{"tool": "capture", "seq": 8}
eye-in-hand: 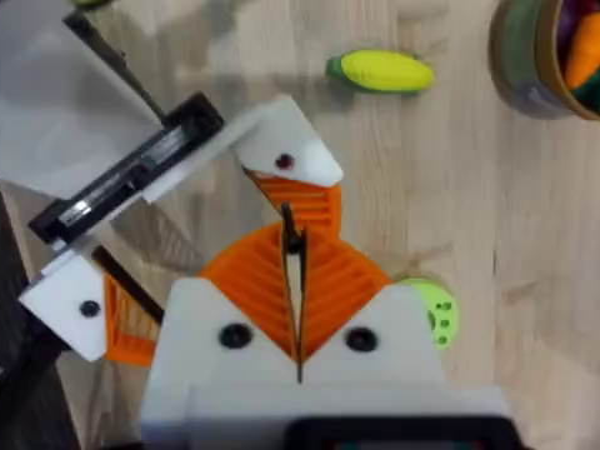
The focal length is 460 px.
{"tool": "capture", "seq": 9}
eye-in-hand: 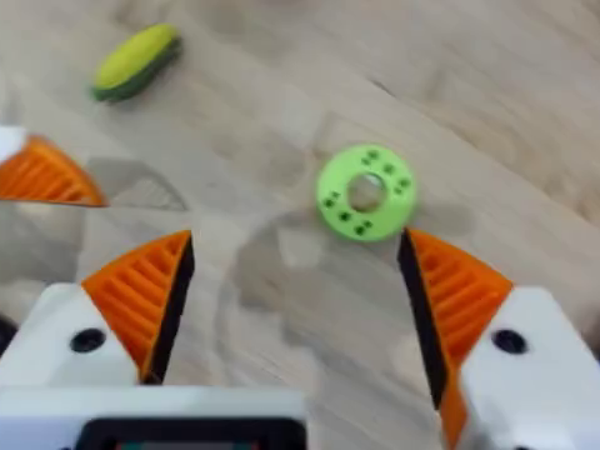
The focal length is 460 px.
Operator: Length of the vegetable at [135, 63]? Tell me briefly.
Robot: The longest side of the vegetable at [135, 63] is approximately 9 cm.
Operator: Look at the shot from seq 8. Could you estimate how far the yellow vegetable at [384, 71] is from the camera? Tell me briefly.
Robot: The yellow vegetable at [384, 71] has a depth from the camera of 37 cm.
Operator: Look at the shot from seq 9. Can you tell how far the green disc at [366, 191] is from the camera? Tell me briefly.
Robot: In camera coordinates, the green disc at [366, 191] has a depth of 43 cm.
